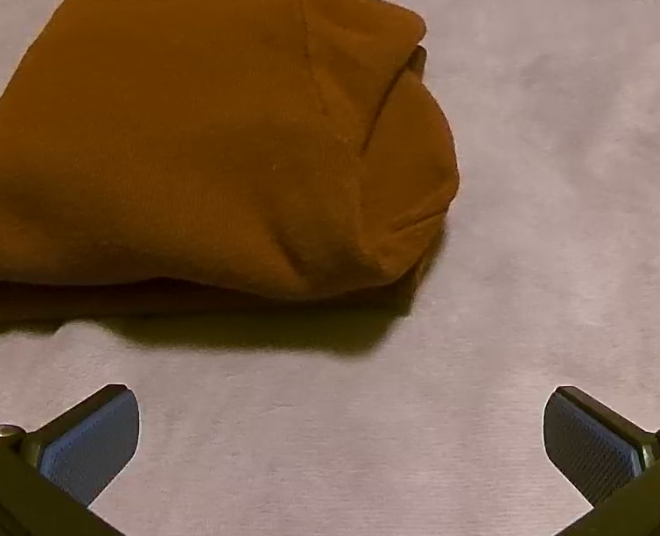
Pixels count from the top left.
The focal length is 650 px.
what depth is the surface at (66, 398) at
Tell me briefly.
Measured from the camera, the surface at (66, 398) is 0.26 m away.
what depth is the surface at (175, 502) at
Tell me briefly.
Measured from the camera, the surface at (175, 502) is 0.24 m away.
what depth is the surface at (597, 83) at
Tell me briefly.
Measured from the camera, the surface at (597, 83) is 0.39 m away.
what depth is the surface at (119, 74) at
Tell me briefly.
Measured from the camera, the surface at (119, 74) is 0.31 m away.
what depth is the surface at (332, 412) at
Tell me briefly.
Measured from the camera, the surface at (332, 412) is 0.26 m away.
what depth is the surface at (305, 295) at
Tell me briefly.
Measured from the camera, the surface at (305, 295) is 0.26 m away.
